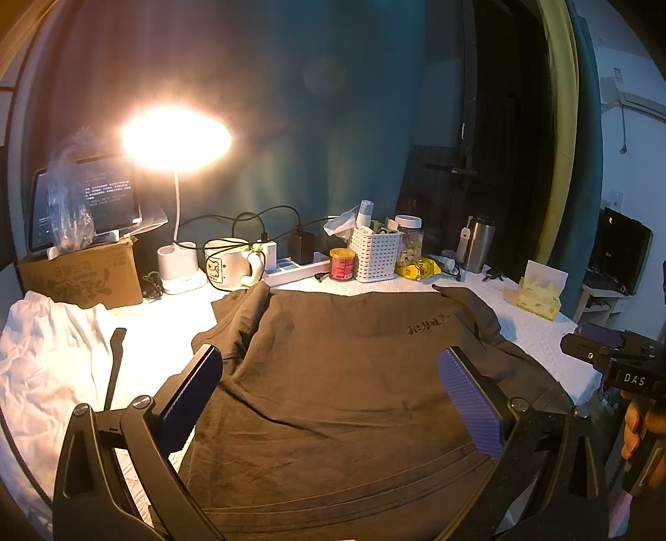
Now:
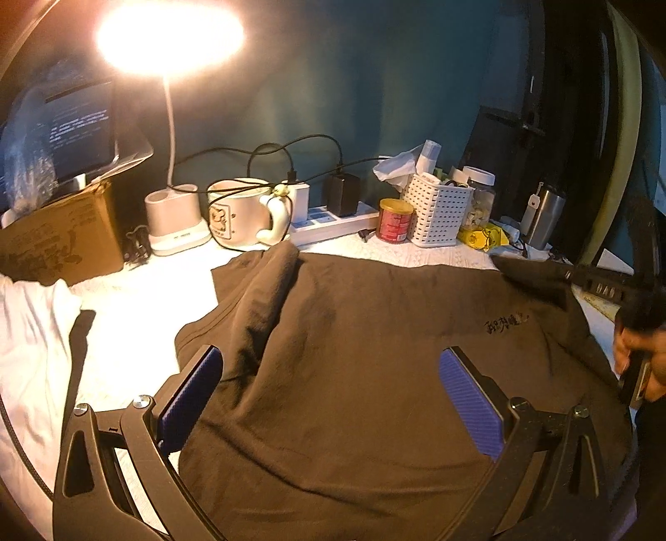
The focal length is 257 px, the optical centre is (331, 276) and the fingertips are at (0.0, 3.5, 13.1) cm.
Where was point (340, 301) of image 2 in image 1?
[297, 317]
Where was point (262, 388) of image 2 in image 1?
[248, 363]
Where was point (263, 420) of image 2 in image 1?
[248, 380]
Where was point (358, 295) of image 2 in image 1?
[309, 313]
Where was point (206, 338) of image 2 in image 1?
[212, 340]
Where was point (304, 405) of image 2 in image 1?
[273, 372]
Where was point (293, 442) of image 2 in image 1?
[267, 394]
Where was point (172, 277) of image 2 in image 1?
[181, 308]
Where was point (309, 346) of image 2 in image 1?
[277, 342]
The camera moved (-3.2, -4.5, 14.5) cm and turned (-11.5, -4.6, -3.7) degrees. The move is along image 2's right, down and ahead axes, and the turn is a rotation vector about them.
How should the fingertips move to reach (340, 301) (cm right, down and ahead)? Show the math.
Match in image 1: (297, 317)
Lens distortion: small
Without the rotation = (297, 317) rotated by (11.5, 4.6, 3.7) degrees = (317, 263)
Disparity in y = 263 − 301 = -38 px
Pixels from centre = 263 − 276 = -13 px
Depth = (focal length × move down − pixels from centre × move ahead) ÷ disparity = (257 × (-4.5) − (-13) × 14.5) ÷ (-38) = (-1156.5 − (-188.5)) ÷ (-38) = -968 ÷ (-38) = 25.5 cm
Right of the camera = (x − centre x) × depth ÷ focal length = (340 − 331) × 25.5 ÷ 257 = 0.9 cm
Down from the camera = (y − centre y) × depth ÷ focal length = (301 − 276) × 25.5 ÷ 257 = 2.5 cm
Offset = (right, down, depth) − fingertips = (0.9, 2.5, 25.5) − (0.0, 3.5, 13.1) = (0.9, -1.0, 12.4) cm
Between the fingers? no
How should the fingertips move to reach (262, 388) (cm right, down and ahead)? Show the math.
Match in image 1: (248, 363)
Lens distortion: small
Without the rotation = (248, 363) rotated by (11.5, 4.6, 3.7) degrees = (270, 303)
Disparity in y = 303 − 388 = -85 px
Pixels from centre = 303 − 276 = 27 px
Depth = (focal length × move down − pixels from centre × move ahead) ÷ disparity = (257 × (-4.5) − 27 × 14.5) ÷ (-85) = (-1156.5 − 391.5) ÷ (-85) = -1548 ÷ (-85) = 18.2 cm
Right of the camera ≈ -5.4 cm
Down from the camera ≈ 8.8 cm
Offset = (right, down, depth) − fingertips = (-5.4, 8.8, 18.2) − (0.0, 3.5, 13.1) = (-5.4, 5.3, 5.1) cm
Between the fingers? no
